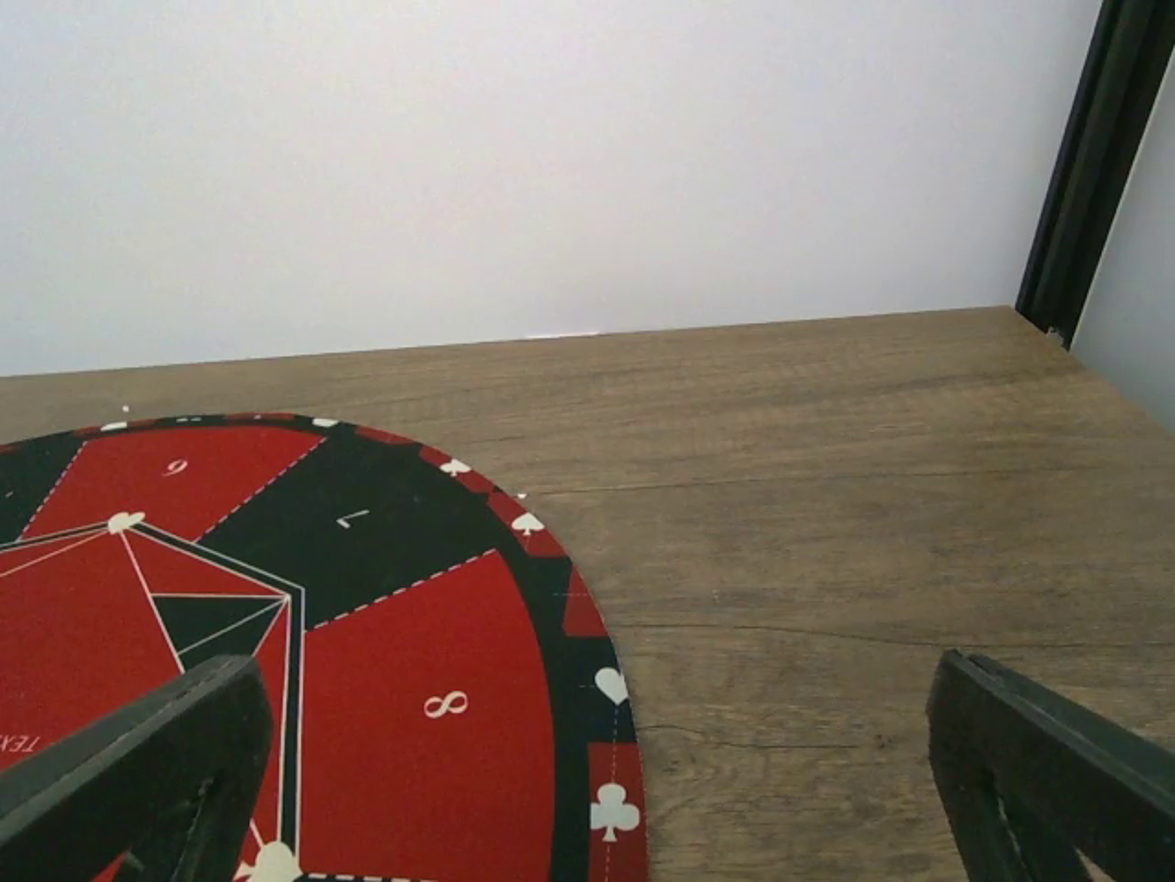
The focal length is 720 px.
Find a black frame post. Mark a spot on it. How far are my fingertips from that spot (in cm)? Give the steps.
Where the fingertips would meet: at (595, 699), depth ≈ 9.5 cm
Black frame post: at (1085, 168), depth ≈ 42.2 cm
Ahead = object depth − fingertip depth = 42.2 − 9.5 = 32.7 cm
Right of the fingertips ≈ 29.7 cm
Down from the fingertips ≈ -19.7 cm
Straight-line distance = √(ahead² + right² + down²) = √(32.7² + 29.7² + (-19.7)²) = 48.4 cm
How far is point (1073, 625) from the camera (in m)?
0.242
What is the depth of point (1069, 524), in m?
0.284
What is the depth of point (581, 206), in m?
0.451
